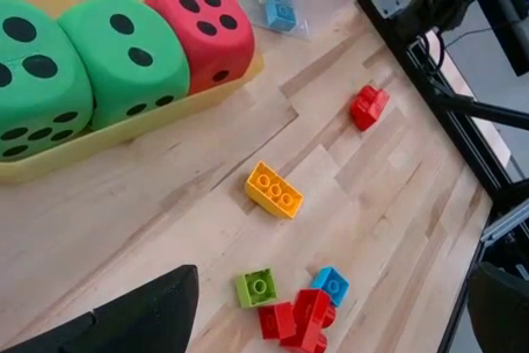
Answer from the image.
**From where this photo was taken, how far away is the blue block at (x=331, y=282) in meters?**
Approximately 0.41 m

**How far would I have to move to get from the green block at (x=124, y=40) to the blue block at (x=331, y=282) in a straight line in meters?**
Approximately 0.29 m

**Between the green block at (x=124, y=40) and the red block at (x=276, y=314), what's closest to the camera?**
The green block

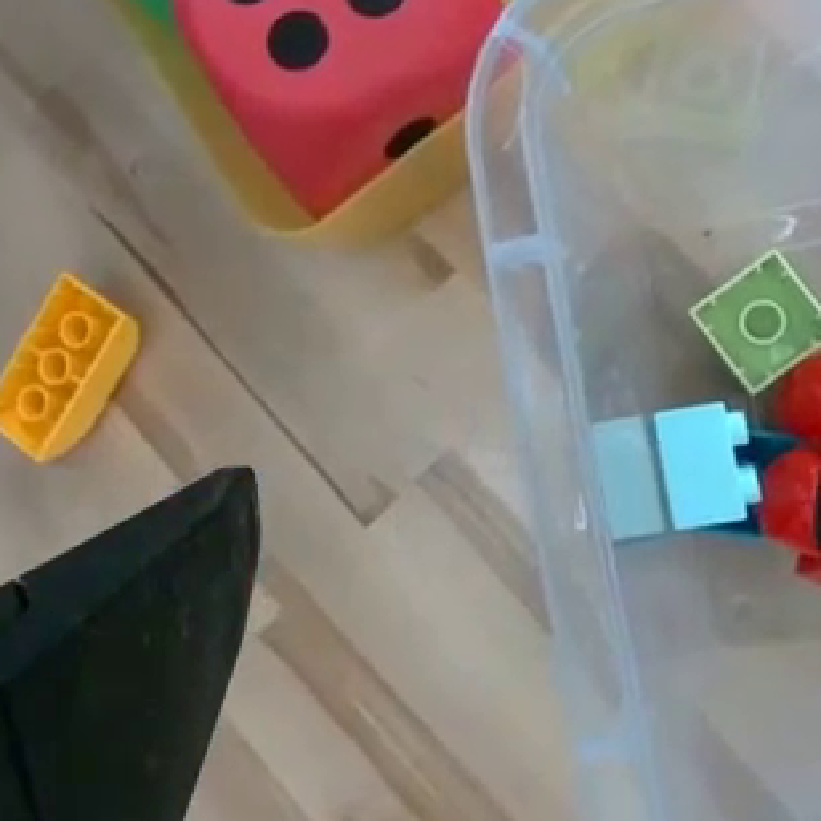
**From where this photo was taken, how far away is the lime green block at (x=766, y=325) in meters?**
Approximately 0.26 m

**How far would I have to move to get from the lime green block at (x=766, y=325) to the yellow block at (x=65, y=370) in a straight line in meters?**
Approximately 0.25 m

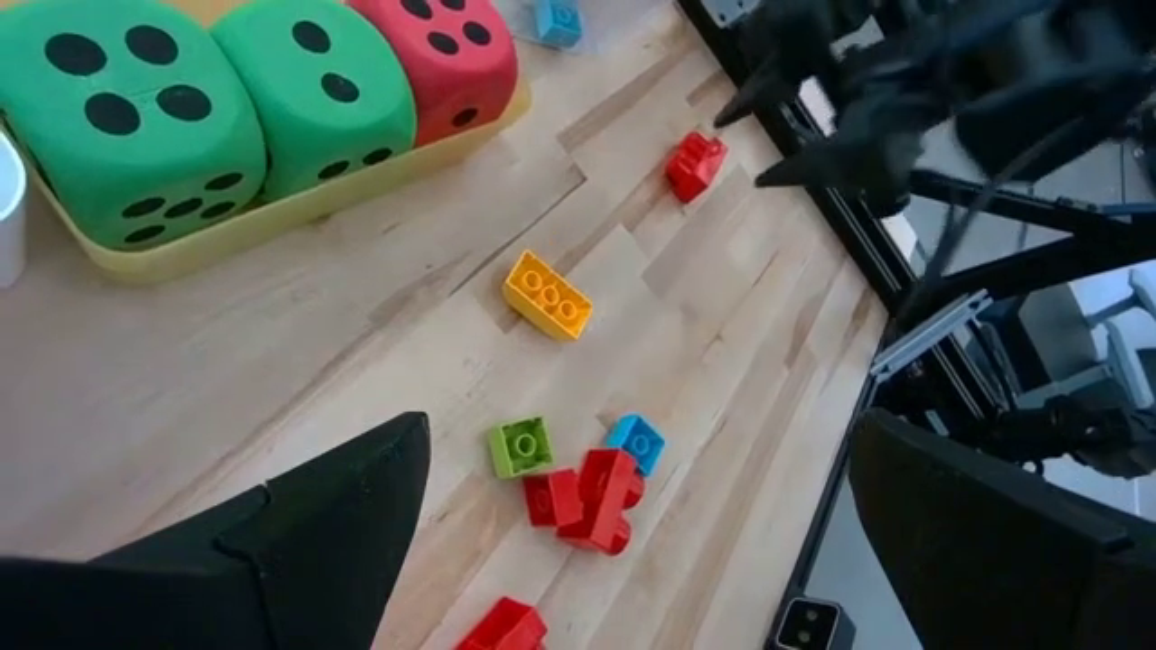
**From where this photo was taken, how far away is the blue block at (x=636, y=436) in meters?**
Approximately 0.41 m

**How far would I have to move to get from the yellow block at (x=544, y=298) to the red block at (x=699, y=154) in a straight line in meters?**
Approximately 0.23 m

